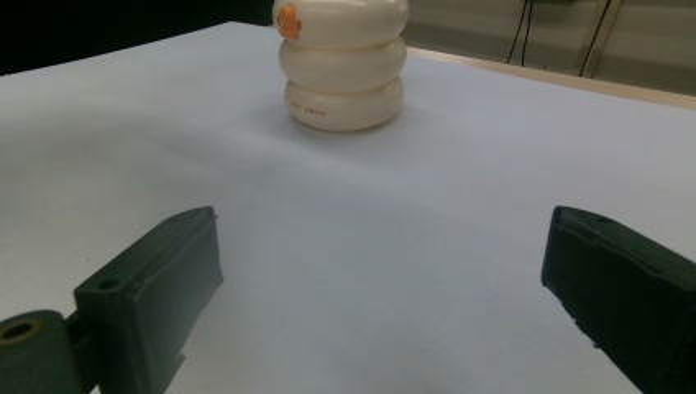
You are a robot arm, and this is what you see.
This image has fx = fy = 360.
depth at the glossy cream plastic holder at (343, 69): 254 mm
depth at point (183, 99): 356 mm
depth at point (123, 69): 440 mm
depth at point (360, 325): 153 mm
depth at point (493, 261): 178 mm
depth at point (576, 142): 267 mm
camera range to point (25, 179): 252 mm
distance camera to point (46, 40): 704 mm
